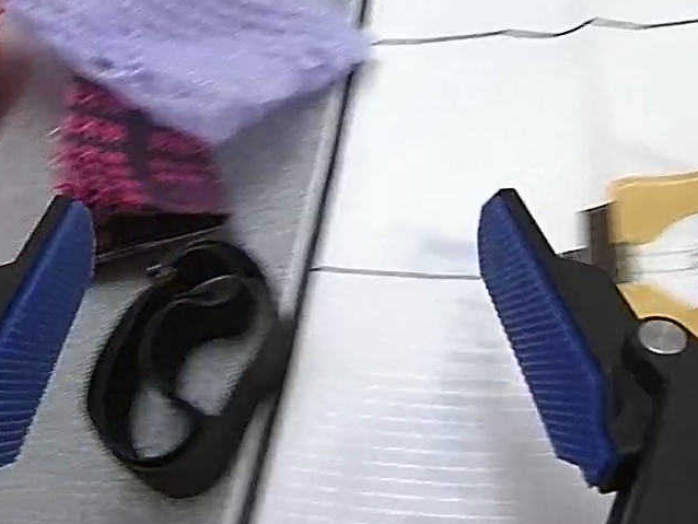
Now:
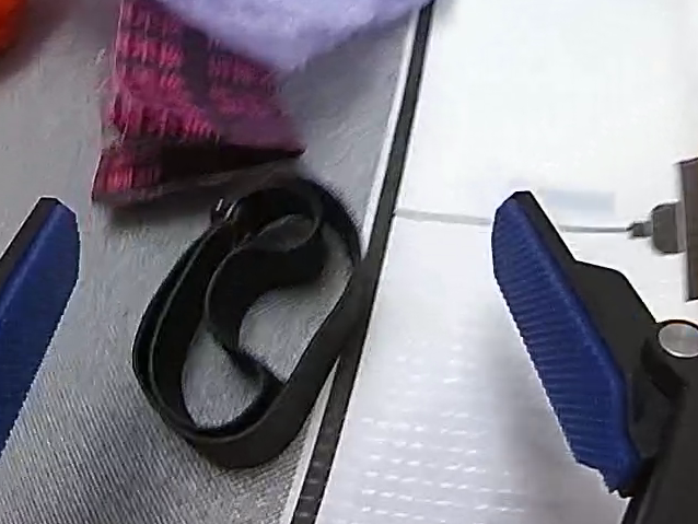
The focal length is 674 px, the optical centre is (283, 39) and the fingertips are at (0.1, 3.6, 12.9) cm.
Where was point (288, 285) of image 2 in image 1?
[217, 337]
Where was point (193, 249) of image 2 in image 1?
[135, 304]
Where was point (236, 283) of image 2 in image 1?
[173, 336]
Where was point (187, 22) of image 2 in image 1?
[126, 102]
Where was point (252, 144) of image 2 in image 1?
[184, 212]
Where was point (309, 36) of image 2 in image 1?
[233, 112]
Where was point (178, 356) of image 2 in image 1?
[125, 398]
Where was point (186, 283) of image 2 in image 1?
[130, 335]
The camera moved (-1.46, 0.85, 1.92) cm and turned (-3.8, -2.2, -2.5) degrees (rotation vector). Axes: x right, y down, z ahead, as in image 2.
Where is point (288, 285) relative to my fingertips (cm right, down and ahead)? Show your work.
Same point in image 1: (217, 337)
Lens distortion: too large to triangulate
Depth by eye ≈ 15.4 cm
Right of the camera ≈ 0.1 cm
Down from the camera ≈ 5.9 cm
From the fingertips = (right, down, depth) − fingertips = (0.1, 5.9, 15.4) − (0.1, 3.6, 12.9) = (0.0, 2.3, 2.5) cm
Between the fingers? no
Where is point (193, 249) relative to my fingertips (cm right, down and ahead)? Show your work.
Same point in image 1: (135, 304)
Lens distortion: too large to triangulate
Depth by eye ≈ 14.3 cm
Right of the camera ≈ -2.0 cm
Down from the camera ≈ 4.7 cm
From the fingertips = (right, down, depth) − fingertips = (-2.0, 4.7, 14.3) − (0.1, 3.6, 12.9) = (-2.1, 1.1, 1.4) cm
Between the fingers? maybe
